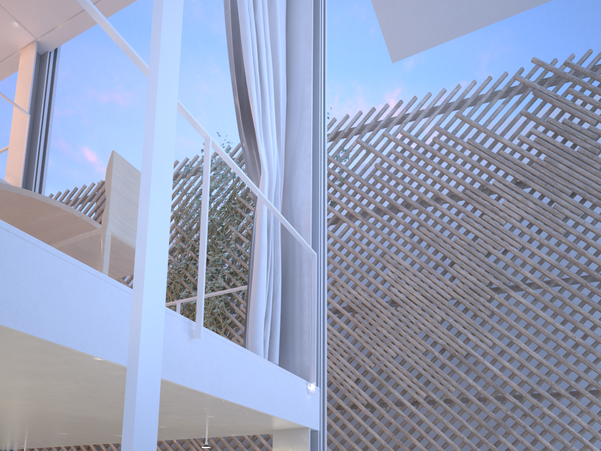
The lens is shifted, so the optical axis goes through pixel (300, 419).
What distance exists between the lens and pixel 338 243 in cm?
526

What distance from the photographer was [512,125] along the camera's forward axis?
3.55 metres

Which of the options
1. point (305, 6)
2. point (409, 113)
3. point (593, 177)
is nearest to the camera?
point (305, 6)

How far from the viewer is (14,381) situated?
3.59ft

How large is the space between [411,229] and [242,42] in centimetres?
216

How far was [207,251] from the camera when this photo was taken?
4.20 metres

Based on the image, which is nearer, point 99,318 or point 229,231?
point 99,318

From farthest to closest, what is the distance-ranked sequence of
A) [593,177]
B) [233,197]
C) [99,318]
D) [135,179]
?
[233,197] → [593,177] → [135,179] → [99,318]

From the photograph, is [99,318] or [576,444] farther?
[576,444]

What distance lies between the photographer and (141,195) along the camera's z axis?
0.26m

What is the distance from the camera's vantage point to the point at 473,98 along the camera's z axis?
3681 millimetres

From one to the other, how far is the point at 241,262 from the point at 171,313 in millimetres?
3183

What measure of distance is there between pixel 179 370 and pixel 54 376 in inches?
10.4

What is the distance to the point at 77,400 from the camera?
4.23 feet

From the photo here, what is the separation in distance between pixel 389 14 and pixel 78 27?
1.89 meters

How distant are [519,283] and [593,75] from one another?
155 cm

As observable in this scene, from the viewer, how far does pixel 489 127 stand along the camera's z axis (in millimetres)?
4710

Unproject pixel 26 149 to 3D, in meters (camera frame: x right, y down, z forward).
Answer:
(-1.59, -1.57, 2.80)

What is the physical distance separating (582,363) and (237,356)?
12.2 ft

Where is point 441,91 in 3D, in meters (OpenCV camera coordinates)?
(1.10, -2.56, 3.77)

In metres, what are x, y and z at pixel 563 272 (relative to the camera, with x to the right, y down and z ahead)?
(1.75, -0.98, 3.22)

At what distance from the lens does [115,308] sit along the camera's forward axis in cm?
95

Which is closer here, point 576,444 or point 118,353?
point 118,353
